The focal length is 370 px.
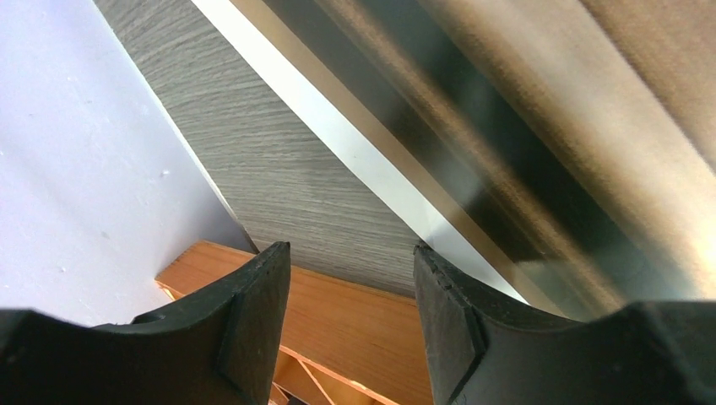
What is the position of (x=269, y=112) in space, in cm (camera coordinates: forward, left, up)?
(15.1, 3.6, 3.8)

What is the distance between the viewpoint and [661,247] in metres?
0.09

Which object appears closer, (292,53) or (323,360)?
(292,53)

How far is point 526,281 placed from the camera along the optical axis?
0.13m

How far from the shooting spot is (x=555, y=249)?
0.367 ft

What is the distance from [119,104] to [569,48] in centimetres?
28.7

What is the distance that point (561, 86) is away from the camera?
8.3 cm

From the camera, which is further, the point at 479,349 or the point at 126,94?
the point at 126,94

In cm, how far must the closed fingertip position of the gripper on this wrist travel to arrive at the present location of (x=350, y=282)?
6.3

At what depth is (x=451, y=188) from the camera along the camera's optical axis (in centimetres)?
12.2

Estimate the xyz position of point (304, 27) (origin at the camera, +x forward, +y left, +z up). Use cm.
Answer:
(11.2, 1.6, 5.5)

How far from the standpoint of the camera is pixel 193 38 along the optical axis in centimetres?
14.6

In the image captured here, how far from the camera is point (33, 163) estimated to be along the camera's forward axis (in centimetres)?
22.7

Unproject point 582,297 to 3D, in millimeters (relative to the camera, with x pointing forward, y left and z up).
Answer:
(119, -74, -31)

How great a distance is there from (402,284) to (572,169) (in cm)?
10.3

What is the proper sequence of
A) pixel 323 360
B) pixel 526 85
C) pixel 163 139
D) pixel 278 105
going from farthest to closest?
pixel 163 139, pixel 323 360, pixel 278 105, pixel 526 85

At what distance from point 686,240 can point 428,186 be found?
0.07 meters

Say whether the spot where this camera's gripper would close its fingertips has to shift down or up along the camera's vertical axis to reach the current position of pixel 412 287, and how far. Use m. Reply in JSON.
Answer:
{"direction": "down", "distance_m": 0.022}

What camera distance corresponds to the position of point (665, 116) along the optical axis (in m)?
0.07

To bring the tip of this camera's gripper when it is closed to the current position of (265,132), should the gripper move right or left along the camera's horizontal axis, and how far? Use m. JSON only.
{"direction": "left", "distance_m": 0.038}

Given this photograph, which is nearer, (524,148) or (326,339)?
(524,148)

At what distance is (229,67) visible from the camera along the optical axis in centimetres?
14.6

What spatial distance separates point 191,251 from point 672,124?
31.3 cm

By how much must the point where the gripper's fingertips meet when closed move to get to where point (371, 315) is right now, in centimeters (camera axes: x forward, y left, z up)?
(3.2, -0.9, -3.7)

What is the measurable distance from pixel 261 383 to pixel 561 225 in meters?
0.10

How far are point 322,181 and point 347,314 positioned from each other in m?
0.07

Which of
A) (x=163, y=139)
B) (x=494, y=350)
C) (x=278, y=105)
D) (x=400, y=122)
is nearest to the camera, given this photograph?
(x=494, y=350)
